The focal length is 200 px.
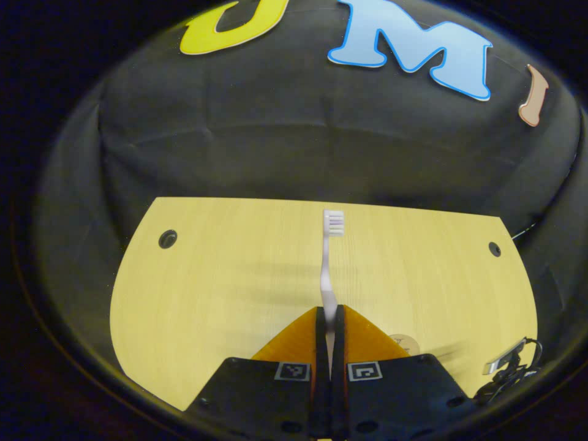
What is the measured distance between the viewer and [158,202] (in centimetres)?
50.8

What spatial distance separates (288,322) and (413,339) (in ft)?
0.747

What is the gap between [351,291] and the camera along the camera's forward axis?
12.85 inches

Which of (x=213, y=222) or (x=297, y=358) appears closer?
(x=297, y=358)

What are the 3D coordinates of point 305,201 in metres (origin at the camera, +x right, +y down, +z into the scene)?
(0.029, -0.054, 0.491)

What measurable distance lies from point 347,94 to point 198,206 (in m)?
0.478

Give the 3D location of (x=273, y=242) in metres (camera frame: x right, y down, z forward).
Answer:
(-0.044, 0.053, 0.406)

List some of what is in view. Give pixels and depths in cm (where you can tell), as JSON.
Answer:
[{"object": "slim pale lilac plastic toothbrush", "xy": [327, 286], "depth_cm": 14.7}, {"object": "round cork coaster", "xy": [404, 343]}, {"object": "light yellow wood-grain desktop", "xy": [207, 294], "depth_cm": 32.5}]

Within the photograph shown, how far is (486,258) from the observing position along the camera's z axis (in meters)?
0.339

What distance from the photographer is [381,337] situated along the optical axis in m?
0.085

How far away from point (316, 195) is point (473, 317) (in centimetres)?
55.6

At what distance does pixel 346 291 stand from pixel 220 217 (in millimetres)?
341

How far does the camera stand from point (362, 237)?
1.345 ft

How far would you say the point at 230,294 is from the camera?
32.7cm

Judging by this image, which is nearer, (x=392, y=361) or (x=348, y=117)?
(x=392, y=361)

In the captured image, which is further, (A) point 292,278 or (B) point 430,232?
(B) point 430,232

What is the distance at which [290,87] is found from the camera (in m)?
0.324

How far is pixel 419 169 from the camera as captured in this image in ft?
1.379
